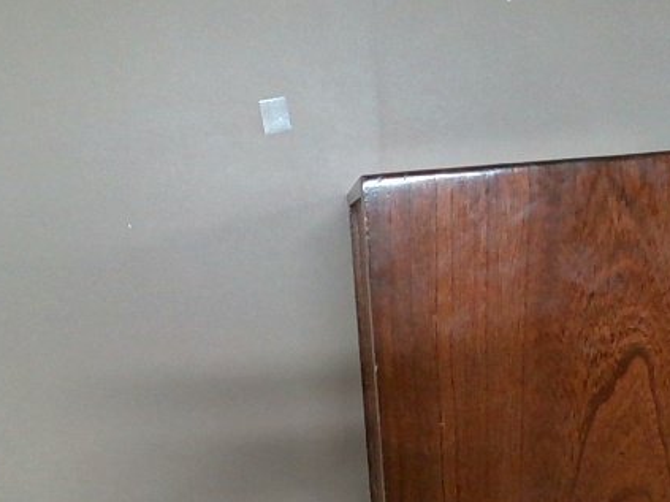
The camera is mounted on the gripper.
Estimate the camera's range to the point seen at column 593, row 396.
About 36.9 centimeters

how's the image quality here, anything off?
It's a bit soft and grainy, but the main shapes are still easy to make out.

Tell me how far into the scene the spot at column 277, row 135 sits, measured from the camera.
About 56.0 centimeters

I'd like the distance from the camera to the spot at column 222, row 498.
About 57.1 centimeters

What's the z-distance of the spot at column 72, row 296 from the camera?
About 55.9 centimeters

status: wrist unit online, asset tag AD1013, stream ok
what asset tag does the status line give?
The asset tag is AD1013.

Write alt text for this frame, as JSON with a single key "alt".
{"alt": "Corner of a glossy reddish-brown wooden piece against a plain grey surface, with a small pale square nearby"}

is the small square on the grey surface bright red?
No, it's whitish.

